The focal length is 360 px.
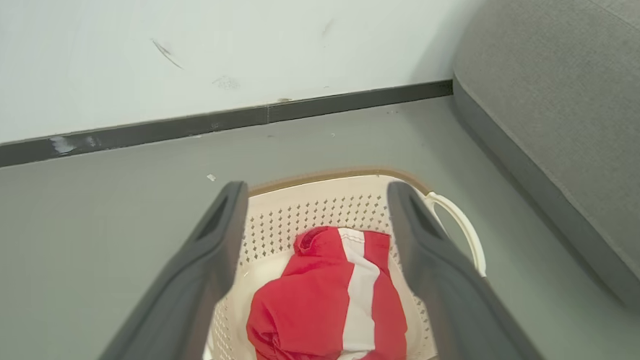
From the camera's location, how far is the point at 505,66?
0.542 metres

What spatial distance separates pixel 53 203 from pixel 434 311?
2.095 feet

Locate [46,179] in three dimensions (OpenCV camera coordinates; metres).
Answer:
(-0.439, 0.000, 0.570)

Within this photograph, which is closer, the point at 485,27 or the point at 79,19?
the point at 79,19

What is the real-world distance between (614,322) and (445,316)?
630 millimetres

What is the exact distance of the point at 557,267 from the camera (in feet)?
1.851

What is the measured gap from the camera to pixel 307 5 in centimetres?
52.4

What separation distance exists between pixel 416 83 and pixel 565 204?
36.6 centimetres

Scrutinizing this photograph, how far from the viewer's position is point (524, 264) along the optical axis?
563mm

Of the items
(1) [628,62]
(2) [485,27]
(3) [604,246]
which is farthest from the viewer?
(2) [485,27]

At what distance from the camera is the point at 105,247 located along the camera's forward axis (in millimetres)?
514

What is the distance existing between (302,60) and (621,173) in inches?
19.11

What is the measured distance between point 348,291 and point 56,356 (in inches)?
13.88

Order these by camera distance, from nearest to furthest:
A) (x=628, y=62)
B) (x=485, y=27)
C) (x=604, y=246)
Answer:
(x=628, y=62), (x=604, y=246), (x=485, y=27)

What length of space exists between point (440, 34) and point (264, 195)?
1.571 feet

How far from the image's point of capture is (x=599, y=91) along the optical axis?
16.73 inches

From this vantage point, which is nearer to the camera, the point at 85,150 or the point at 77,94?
the point at 77,94

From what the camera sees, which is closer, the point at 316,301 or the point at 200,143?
the point at 316,301

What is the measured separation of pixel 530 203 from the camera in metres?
0.637

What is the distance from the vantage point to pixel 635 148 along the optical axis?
0.404 meters

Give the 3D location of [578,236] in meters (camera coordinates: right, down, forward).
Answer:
(0.386, 0.086, 0.530)

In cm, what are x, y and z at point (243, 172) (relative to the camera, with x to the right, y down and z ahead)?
(-13.1, -1.2, 61.5)

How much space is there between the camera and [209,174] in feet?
1.993
